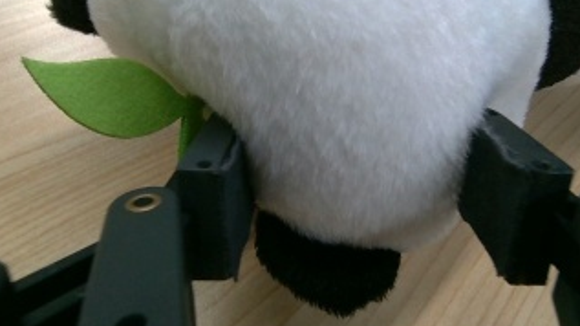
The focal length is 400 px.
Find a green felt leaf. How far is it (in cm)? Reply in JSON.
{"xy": [107, 94], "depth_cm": 10.0}
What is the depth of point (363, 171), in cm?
8.9
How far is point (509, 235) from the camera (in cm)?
7.1
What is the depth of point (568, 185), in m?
0.066
